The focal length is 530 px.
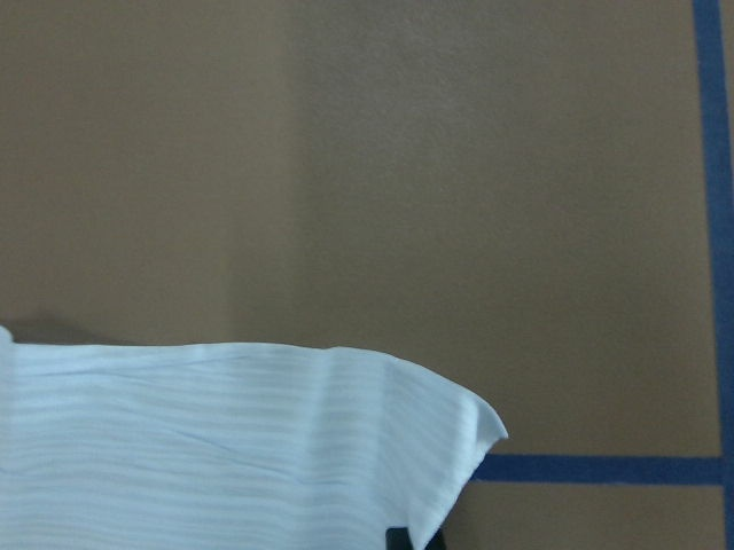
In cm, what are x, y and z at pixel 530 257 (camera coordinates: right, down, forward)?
(6.0, -0.6, 19.6)

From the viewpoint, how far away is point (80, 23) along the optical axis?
0.710 feet

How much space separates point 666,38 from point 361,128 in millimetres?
120

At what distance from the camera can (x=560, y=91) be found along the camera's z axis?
7.88 inches

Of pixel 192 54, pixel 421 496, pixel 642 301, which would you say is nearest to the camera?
pixel 421 496

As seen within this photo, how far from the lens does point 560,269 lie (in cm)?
19.5

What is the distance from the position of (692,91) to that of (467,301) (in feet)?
0.38

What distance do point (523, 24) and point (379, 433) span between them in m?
0.16

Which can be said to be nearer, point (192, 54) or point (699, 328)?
point (699, 328)

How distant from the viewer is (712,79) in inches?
7.74

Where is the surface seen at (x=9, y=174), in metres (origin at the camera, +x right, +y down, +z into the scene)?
(-0.144, -0.040, 0.213)

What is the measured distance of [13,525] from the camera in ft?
0.65

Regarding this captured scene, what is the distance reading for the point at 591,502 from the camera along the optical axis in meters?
0.19

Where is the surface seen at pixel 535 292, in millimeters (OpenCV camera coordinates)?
(61, 7, 195)

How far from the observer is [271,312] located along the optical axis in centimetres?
20.0

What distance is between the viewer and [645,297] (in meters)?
0.19

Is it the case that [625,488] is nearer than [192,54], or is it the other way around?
[625,488]

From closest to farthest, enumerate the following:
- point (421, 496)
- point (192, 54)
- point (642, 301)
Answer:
1. point (421, 496)
2. point (642, 301)
3. point (192, 54)

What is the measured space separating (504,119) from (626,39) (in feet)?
0.18

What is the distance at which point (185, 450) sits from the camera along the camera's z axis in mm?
196

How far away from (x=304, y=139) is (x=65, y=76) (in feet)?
0.34

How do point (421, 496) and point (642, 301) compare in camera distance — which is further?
point (642, 301)

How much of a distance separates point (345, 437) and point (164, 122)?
0.14m
